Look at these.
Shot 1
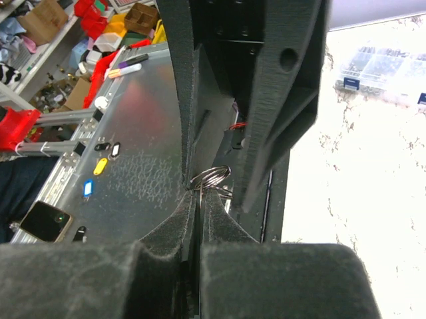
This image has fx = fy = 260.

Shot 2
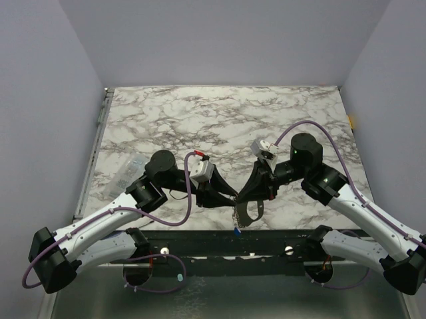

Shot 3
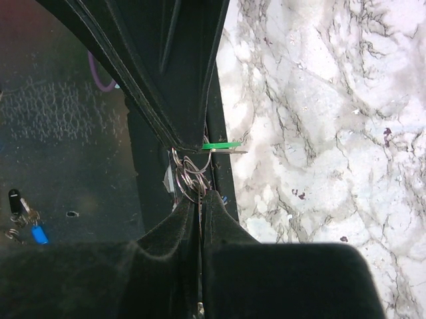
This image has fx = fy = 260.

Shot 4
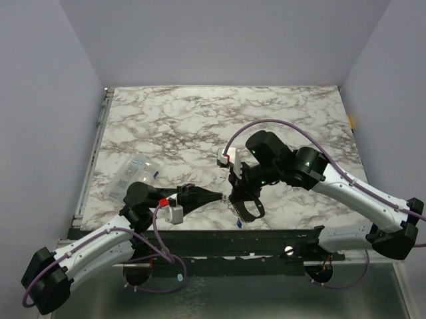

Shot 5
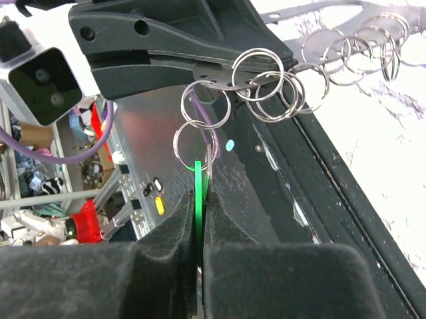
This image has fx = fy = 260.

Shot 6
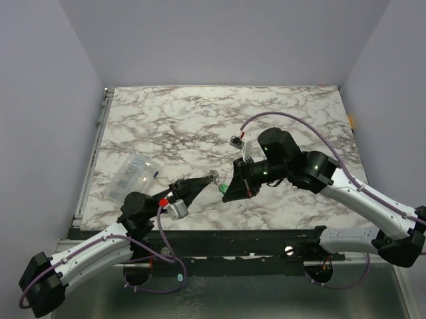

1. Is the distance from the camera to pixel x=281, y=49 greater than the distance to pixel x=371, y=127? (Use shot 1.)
no
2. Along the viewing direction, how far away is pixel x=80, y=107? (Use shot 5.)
Roughly 222.4 centimetres from the viewpoint.
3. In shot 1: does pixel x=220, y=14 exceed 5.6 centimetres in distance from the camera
yes
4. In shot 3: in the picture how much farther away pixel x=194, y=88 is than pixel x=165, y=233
About 3.1 centimetres further away.
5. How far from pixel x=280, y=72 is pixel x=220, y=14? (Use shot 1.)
Somewhere around 4.9 centimetres.
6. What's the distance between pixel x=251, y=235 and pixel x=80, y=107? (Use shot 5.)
Roughly 248.8 centimetres.
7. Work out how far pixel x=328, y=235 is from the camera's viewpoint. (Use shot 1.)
Somewhere near 37.6 centimetres.
